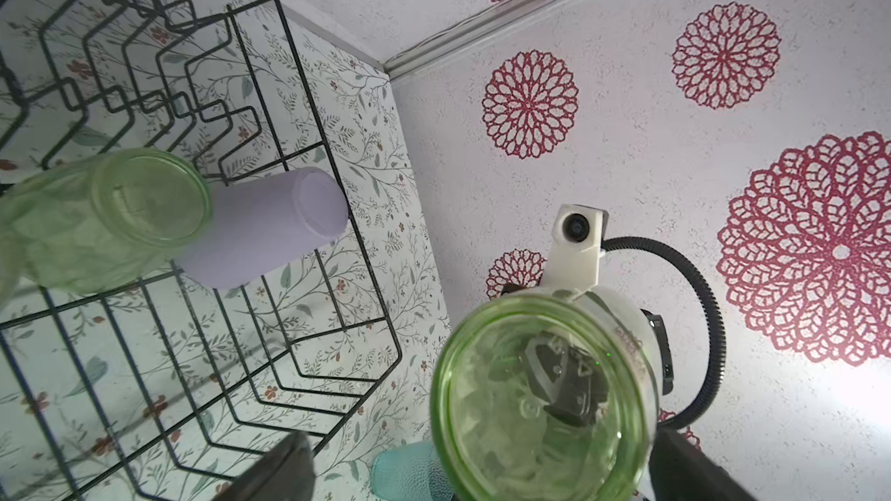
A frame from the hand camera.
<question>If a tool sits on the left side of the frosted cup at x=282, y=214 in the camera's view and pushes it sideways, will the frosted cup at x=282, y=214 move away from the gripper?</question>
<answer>No.</answer>
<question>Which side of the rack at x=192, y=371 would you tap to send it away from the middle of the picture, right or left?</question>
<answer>Right.</answer>
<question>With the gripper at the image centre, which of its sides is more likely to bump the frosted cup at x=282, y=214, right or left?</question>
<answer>Left.</answer>
